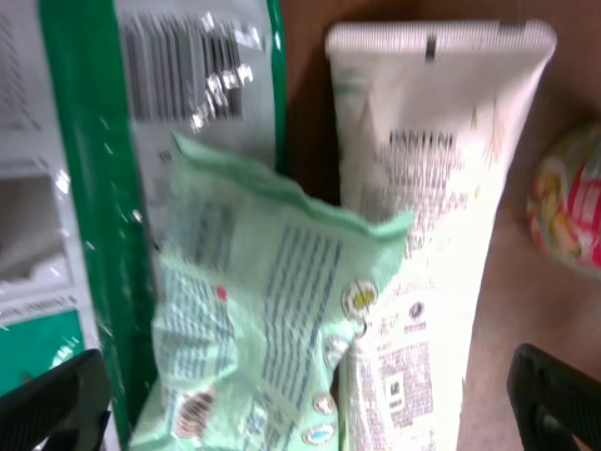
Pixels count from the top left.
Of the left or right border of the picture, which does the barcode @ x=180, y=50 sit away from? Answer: Right.
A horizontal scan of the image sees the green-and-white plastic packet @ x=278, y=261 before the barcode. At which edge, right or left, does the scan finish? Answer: Left.
